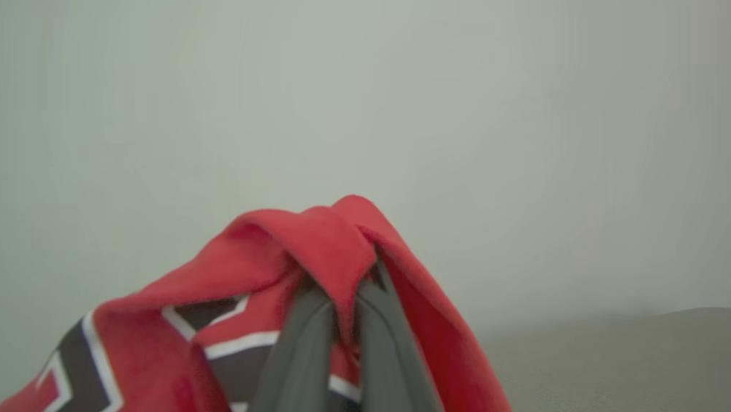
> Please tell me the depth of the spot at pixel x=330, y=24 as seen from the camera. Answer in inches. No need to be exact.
21
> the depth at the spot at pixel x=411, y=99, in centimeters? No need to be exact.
58
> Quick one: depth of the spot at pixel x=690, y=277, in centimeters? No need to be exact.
84
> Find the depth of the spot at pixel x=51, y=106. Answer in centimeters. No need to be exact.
45
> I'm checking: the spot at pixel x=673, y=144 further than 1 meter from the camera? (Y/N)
N.
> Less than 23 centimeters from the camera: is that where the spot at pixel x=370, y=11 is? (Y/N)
N.
